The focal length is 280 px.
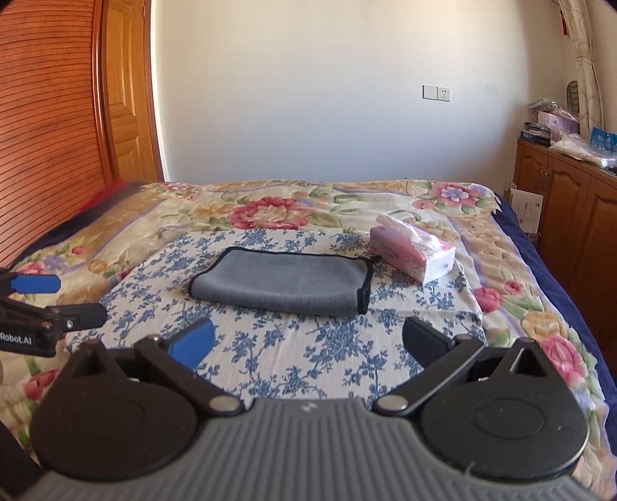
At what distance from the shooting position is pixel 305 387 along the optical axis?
302 millimetres

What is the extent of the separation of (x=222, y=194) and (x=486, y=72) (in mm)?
1649

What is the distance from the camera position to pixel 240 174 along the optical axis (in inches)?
73.87

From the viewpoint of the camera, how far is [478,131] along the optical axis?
1415 mm

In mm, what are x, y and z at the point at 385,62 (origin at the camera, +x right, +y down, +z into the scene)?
(438, -1104, 1350)

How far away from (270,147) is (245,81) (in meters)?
0.484

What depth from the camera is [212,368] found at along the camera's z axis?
12.83 inches

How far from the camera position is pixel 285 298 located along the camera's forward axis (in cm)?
42.1

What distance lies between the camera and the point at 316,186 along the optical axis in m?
1.017

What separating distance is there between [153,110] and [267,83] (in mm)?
886

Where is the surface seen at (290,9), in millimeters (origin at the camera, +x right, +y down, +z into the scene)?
(-118, -1473, 1264)

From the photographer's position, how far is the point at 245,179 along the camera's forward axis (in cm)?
188.4

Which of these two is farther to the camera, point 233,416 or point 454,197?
point 454,197

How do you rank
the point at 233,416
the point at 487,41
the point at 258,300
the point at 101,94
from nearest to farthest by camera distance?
the point at 233,416 → the point at 258,300 → the point at 101,94 → the point at 487,41

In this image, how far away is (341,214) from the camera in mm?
830

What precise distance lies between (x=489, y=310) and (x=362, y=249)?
0.944 ft

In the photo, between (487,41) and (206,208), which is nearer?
(206,208)

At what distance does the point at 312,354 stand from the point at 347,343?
5.0 cm

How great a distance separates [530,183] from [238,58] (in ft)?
6.357

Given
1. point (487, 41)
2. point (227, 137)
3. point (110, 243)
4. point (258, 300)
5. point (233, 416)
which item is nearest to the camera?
point (233, 416)

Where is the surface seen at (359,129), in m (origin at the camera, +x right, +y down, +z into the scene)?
(0.298, -0.737, 1.589)

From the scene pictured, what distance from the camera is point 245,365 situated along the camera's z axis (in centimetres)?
33.2

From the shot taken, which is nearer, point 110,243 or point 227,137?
point 110,243
